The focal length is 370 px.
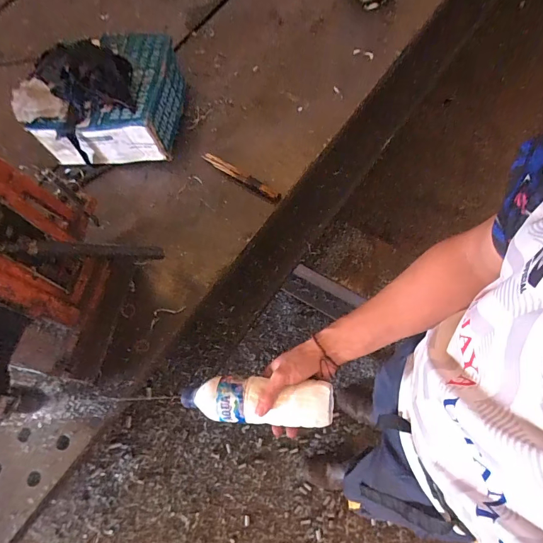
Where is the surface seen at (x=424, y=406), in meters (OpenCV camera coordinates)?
(0.172, 0.152, 0.403)

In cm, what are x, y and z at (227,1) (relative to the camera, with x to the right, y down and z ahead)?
(-11.5, -70.7, 102.9)

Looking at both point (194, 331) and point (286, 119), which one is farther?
point (194, 331)

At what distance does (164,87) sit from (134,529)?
52.91 inches

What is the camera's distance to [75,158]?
0.842 meters

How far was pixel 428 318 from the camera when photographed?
18.30 inches

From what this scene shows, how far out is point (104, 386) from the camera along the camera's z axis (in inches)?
26.69

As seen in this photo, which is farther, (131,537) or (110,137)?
(131,537)

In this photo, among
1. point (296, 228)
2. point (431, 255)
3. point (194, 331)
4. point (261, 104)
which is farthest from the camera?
point (296, 228)

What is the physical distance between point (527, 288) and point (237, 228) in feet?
1.875

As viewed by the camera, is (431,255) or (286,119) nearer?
(431,255)

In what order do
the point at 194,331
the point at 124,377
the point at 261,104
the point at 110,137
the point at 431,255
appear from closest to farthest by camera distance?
1. the point at 431,255
2. the point at 124,377
3. the point at 110,137
4. the point at 261,104
5. the point at 194,331

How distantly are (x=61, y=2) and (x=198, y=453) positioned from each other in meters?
1.434

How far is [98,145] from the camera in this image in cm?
80.3

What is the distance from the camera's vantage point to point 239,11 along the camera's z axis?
102.4cm

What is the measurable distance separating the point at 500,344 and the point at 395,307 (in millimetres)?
184

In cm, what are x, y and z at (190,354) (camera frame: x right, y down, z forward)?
(-22.6, 23.6, 104.1)

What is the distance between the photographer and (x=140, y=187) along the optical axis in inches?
33.39

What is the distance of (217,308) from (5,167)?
0.642 meters

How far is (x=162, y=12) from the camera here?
1.060m

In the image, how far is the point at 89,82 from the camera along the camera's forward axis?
0.757 m

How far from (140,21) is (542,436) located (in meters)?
1.276

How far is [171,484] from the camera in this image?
4.174 feet
